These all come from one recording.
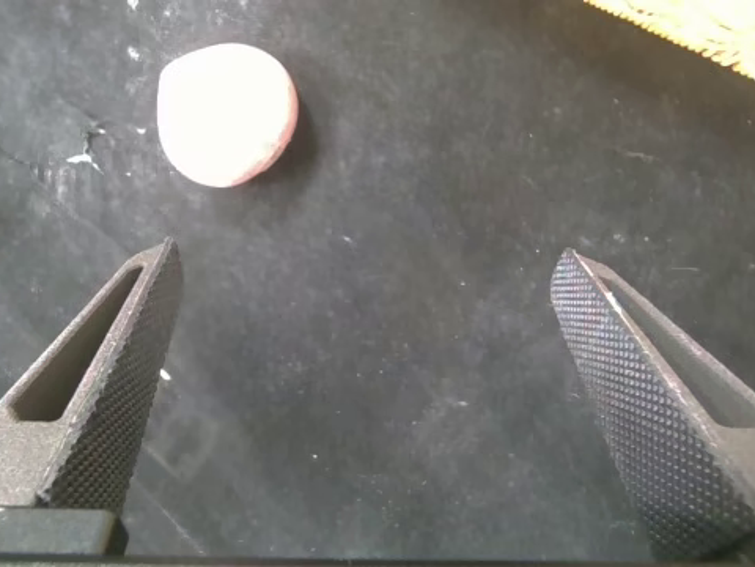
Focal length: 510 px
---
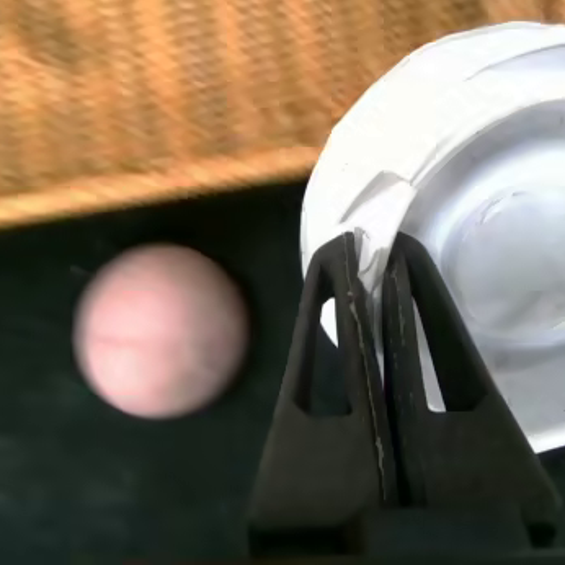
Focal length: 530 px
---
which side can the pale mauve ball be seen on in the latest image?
Left
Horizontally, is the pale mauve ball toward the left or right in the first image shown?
Left
